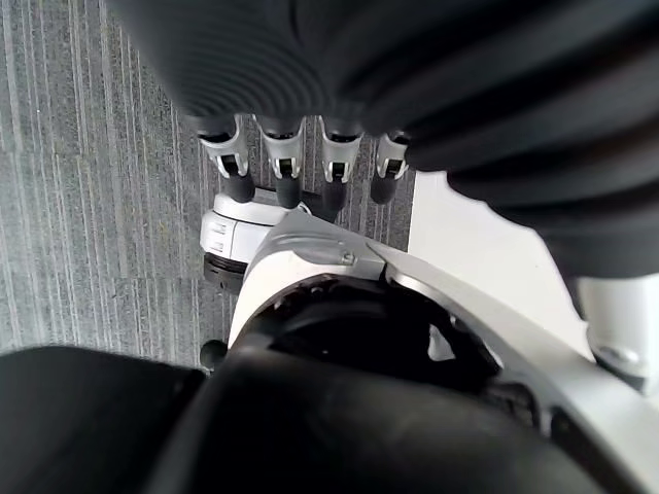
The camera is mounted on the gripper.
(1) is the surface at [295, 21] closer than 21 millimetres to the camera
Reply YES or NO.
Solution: NO
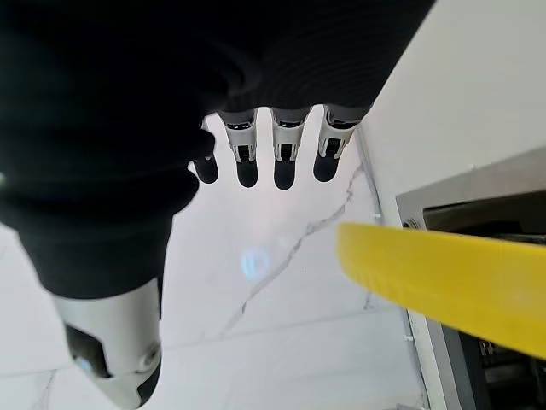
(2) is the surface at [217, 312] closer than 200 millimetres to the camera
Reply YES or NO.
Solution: NO
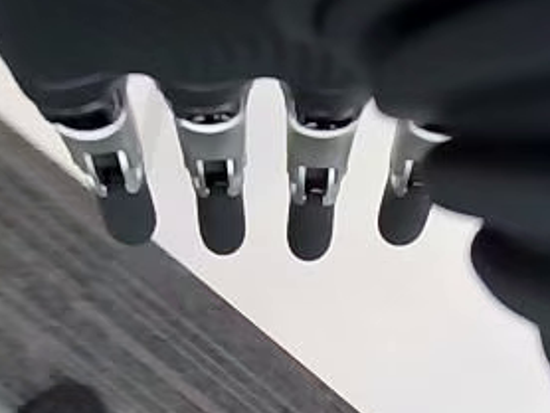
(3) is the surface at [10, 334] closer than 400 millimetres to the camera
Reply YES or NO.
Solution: NO
